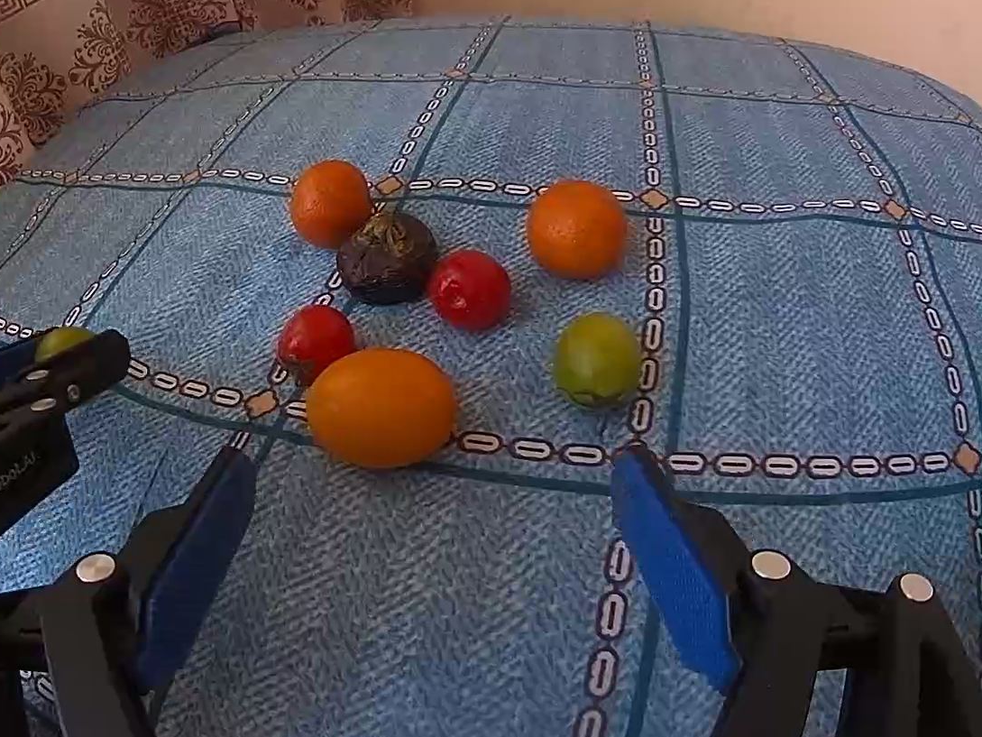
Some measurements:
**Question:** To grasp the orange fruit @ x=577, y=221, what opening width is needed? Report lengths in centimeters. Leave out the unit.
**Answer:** 3.7

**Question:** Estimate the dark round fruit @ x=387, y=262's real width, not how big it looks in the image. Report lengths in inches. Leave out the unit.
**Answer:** 1.5

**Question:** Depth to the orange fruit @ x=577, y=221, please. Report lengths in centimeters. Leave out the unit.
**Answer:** 19.1

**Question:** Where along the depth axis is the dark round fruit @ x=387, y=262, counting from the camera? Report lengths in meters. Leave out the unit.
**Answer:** 0.204

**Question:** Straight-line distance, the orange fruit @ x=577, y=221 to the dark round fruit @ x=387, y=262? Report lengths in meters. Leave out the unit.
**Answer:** 0.071

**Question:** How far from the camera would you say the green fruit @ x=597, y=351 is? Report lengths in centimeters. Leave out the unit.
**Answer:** 15.6

